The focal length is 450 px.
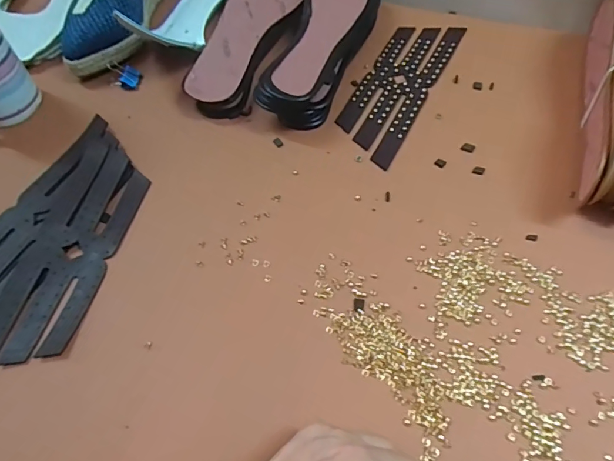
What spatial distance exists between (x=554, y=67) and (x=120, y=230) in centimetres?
45.1

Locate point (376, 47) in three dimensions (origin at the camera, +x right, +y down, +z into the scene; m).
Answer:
(0.075, -0.198, 0.488)

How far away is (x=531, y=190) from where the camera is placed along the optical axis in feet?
1.294

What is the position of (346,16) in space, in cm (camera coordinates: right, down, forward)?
(3.9, -21.1, 44.2)

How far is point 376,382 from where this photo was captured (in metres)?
0.315

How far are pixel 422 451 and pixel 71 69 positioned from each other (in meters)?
0.461

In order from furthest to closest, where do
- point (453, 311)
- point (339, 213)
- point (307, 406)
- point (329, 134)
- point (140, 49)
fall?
point (140, 49), point (329, 134), point (339, 213), point (453, 311), point (307, 406)

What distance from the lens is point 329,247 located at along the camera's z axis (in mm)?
367

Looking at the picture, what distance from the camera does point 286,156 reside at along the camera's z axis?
41.6 cm

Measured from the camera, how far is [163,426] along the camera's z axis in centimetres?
30.3

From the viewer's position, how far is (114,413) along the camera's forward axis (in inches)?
12.06

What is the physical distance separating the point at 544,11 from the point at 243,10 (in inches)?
13.00

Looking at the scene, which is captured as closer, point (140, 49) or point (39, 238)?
point (39, 238)

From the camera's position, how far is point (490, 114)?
1.444 ft

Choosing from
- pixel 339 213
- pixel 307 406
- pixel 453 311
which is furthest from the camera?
pixel 339 213

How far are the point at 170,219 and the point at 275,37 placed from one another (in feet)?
0.746

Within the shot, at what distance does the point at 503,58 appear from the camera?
0.476 m

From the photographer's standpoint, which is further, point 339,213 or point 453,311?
point 339,213

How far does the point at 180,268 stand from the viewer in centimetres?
35.9

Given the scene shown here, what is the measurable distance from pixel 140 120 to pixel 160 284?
0.178 metres

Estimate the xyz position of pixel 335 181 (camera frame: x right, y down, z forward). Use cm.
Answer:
(2.6, -4.4, 40.4)

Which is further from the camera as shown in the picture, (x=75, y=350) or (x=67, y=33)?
(x=67, y=33)

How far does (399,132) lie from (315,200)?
111mm
